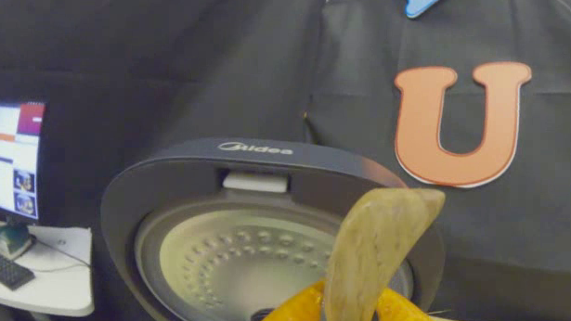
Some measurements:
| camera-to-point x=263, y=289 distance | 0.199 m. |
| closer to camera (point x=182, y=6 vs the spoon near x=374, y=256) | The spoon near x=374, y=256. |
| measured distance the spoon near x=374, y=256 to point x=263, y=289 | 0.140 m. |
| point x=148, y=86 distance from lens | 0.928 m. |
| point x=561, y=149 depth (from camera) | 0.404 m. |
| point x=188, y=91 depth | 0.935 m. |
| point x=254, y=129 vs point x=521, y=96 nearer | Point x=521, y=96. |
